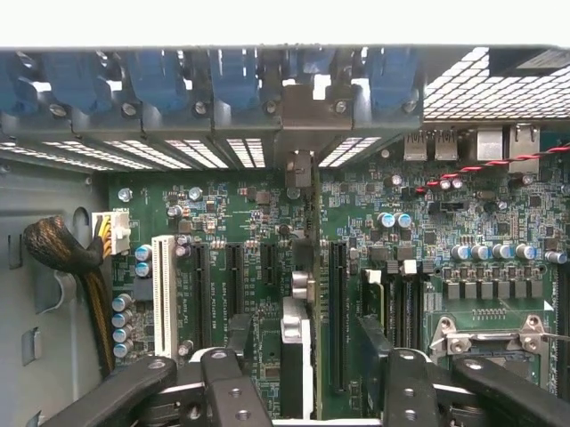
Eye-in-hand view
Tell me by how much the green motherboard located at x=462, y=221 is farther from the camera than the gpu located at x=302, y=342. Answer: Something like 7.7 cm.
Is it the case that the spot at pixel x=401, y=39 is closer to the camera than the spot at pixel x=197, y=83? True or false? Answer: true
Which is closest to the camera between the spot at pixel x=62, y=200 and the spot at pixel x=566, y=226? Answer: The spot at pixel x=62, y=200, it seems.
